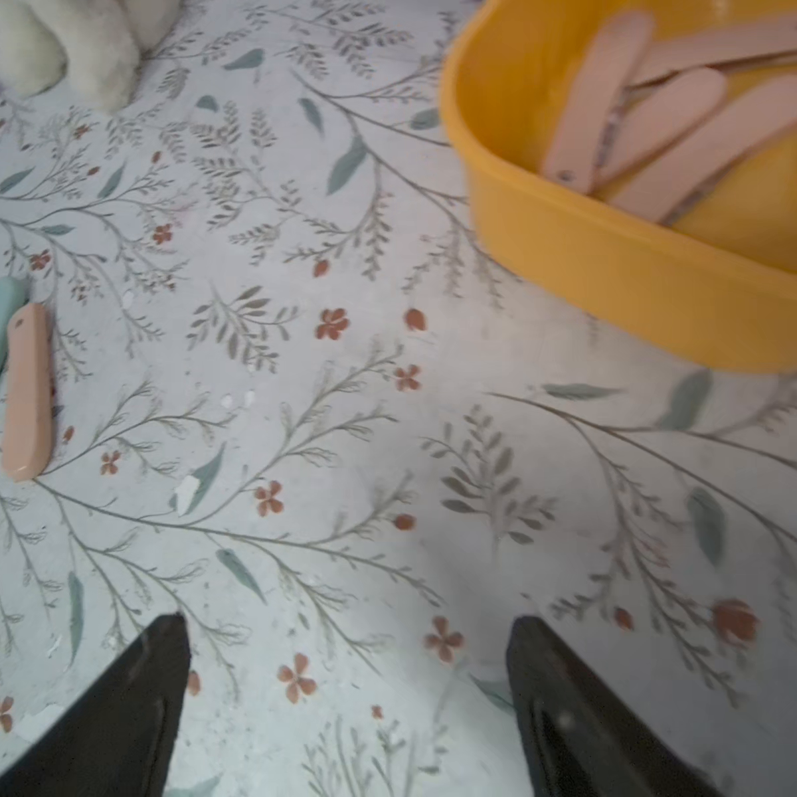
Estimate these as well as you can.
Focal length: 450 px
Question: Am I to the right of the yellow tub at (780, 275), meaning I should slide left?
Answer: nope

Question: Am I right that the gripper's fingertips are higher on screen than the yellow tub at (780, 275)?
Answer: nope

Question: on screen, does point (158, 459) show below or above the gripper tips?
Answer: above

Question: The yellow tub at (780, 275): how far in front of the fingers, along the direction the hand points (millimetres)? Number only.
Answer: 46

